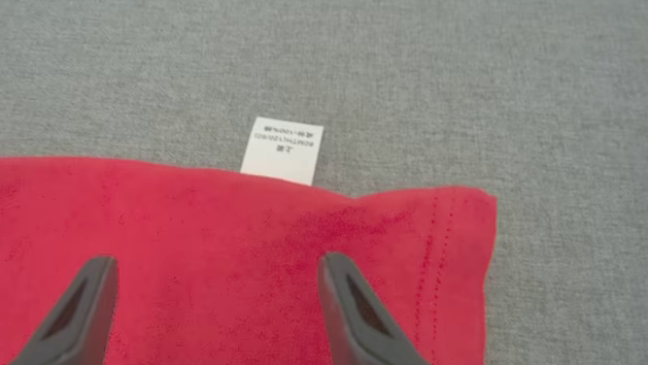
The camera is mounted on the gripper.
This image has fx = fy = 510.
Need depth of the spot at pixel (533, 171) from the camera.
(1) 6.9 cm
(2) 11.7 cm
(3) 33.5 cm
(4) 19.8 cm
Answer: 4
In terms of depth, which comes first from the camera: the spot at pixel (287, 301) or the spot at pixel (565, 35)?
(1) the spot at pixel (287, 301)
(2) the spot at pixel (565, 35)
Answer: 1
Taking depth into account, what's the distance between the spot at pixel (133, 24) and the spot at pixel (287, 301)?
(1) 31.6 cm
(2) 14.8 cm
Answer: 2
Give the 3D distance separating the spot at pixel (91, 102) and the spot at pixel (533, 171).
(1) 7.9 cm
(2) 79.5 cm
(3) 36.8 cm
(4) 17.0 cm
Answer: 4
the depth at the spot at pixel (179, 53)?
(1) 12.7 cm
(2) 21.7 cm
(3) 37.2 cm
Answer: 2
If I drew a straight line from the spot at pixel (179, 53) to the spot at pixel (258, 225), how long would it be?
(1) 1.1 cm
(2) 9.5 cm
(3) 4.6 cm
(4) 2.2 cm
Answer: 2
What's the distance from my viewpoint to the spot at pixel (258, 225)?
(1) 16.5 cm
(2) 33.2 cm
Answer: 1
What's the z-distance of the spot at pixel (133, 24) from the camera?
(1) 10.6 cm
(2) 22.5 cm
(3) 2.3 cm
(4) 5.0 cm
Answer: 2
